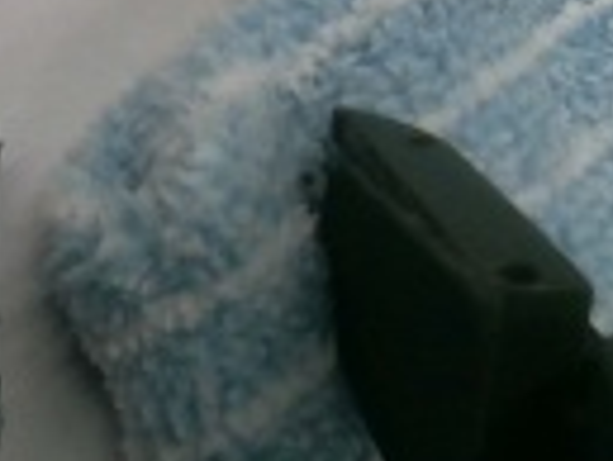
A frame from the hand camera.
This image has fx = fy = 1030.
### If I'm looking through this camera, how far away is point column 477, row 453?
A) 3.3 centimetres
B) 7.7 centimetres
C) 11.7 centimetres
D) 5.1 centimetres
B

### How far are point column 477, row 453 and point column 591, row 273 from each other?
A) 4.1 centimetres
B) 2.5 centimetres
A

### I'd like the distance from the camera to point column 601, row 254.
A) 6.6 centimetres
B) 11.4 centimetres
B

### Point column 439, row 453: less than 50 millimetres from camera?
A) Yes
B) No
B

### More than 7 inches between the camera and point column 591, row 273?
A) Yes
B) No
B

